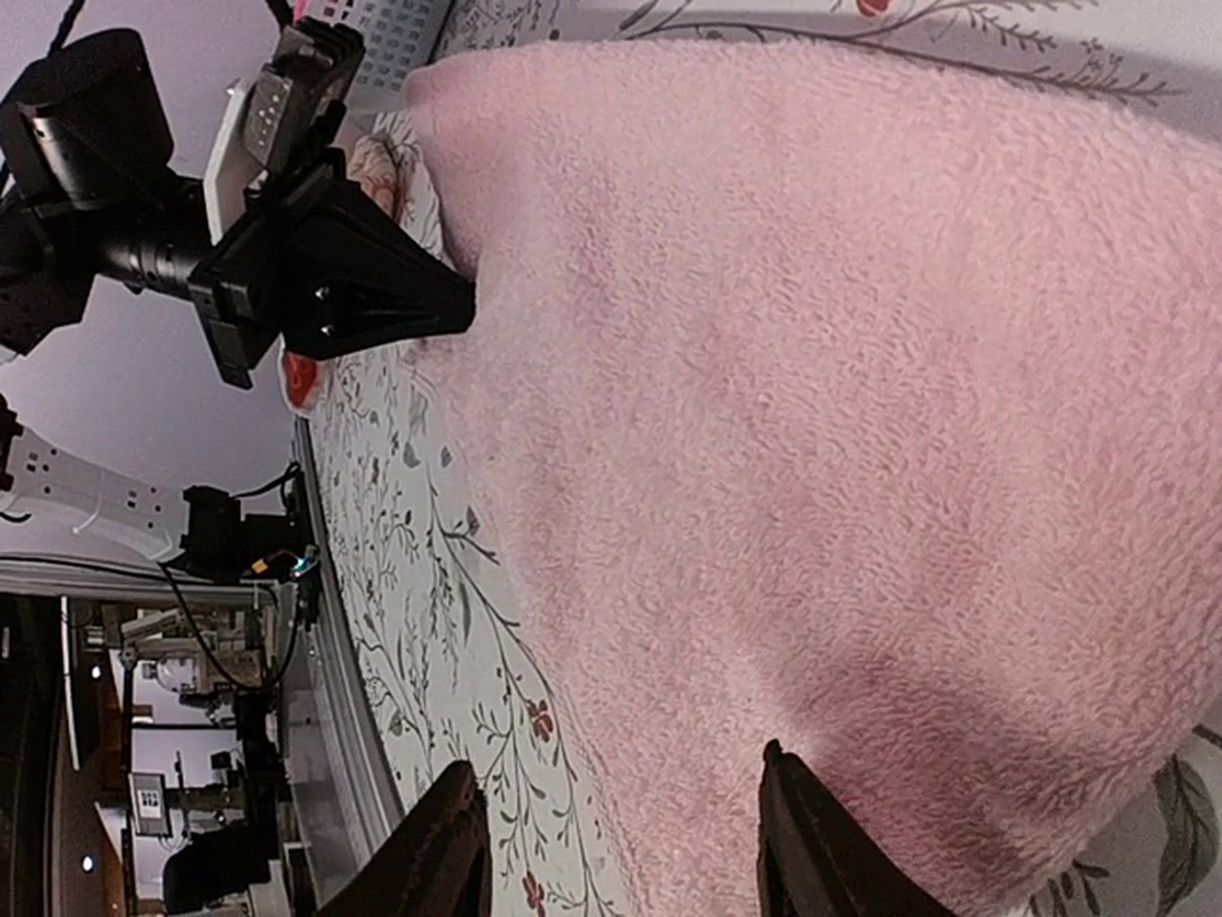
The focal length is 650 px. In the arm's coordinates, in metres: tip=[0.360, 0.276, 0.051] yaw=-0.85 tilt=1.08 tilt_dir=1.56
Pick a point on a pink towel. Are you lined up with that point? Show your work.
Pink towel: at (833, 383)
Spot straight below the gripper: (794, 739)
Error right in the picture ~ 0.015 m
Error up in the picture ~ 0.068 m
Picture right, in the arm's axes = (cos(yaw), sin(yaw)) = (cos(-0.85), sin(-0.85)) = (0.660, -0.751)
Picture up, in the arm's axes = (-sin(yaw), cos(yaw)) = (0.751, 0.660)
Move = error right * picture right + error up * picture up = 0.015 * (0.660, -0.751) + 0.068 * (0.751, 0.660) = (0.061, 0.034) m
Target = tip + move = (0.360, 0.276) + (0.061, 0.034) = (0.421, 0.310) m
Length of the move = sqrt(0.061**2 + 0.034**2) = 0.070 m
Lined up (within 0.02 m)? 0.070 >= 0.02, so no
